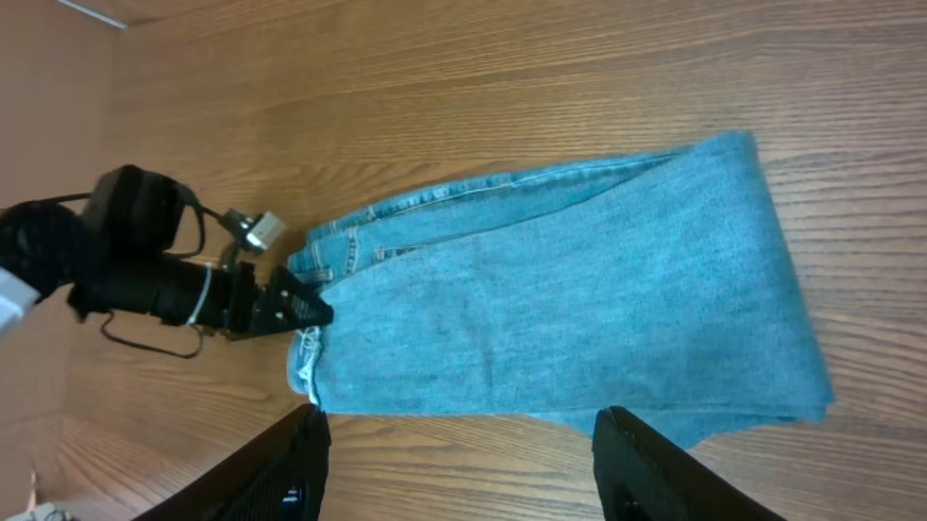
lateral correction for the jeans at 555,291 - right
forward reach from the fingertips to the jeans at 555,291 - 0.290m
